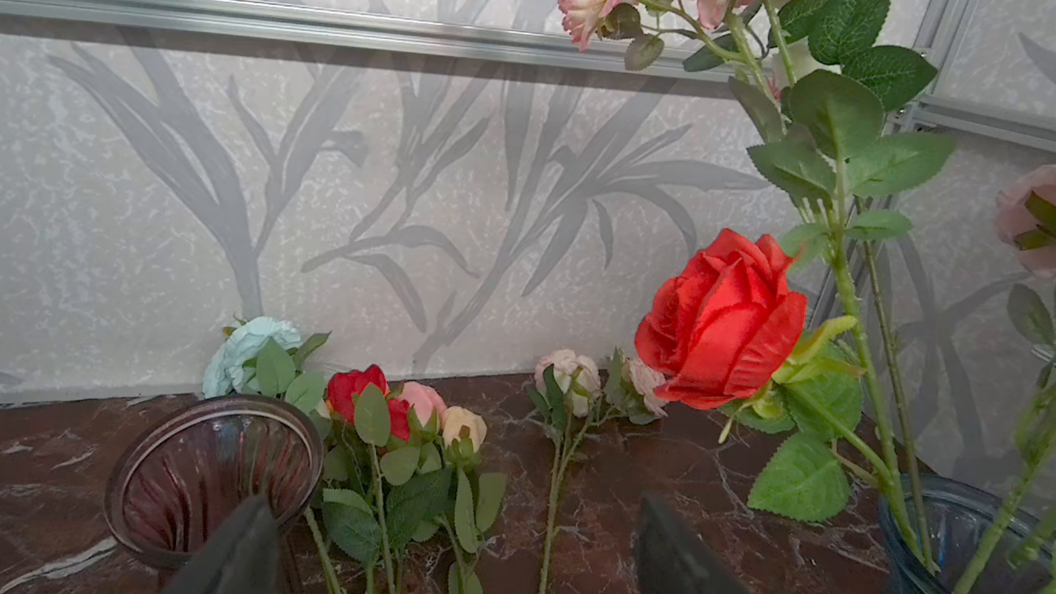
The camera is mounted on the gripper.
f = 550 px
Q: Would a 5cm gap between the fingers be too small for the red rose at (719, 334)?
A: Yes.
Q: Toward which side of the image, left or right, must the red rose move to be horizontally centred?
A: Left.
